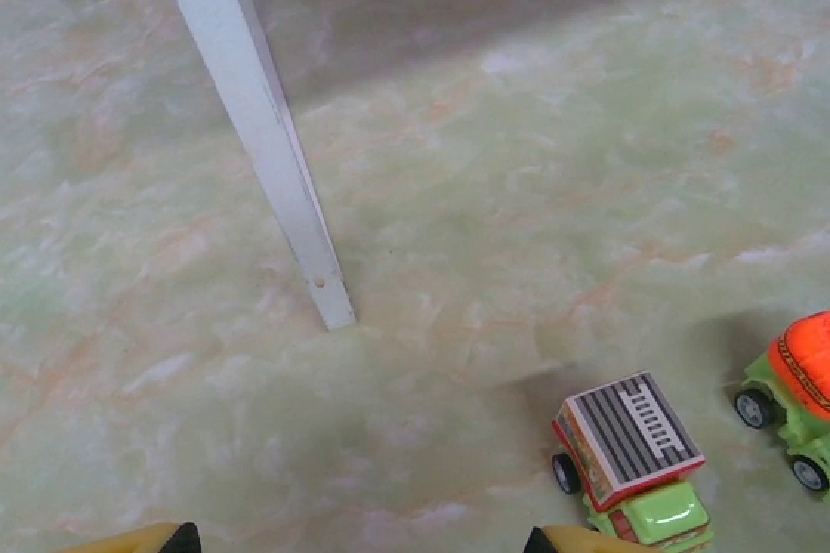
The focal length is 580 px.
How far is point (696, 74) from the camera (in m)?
0.261
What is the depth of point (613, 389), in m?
0.163
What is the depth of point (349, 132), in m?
0.280
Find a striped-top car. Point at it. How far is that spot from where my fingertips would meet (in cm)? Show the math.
Where the fingertips would meet: at (363, 518), depth ≈ 9.5 cm
Striped-top car: at (631, 456), depth ≈ 15.4 cm
Forward = object depth − fingertip depth = 15.4 − 9.5 = 5.9 cm
Right of the fingertips ≈ 7.2 cm
Down from the fingertips ≈ 0.2 cm
Total distance = √(forward² + right² + down²) = √(5.9² + 7.2² + 0.2²) = 9.3 cm
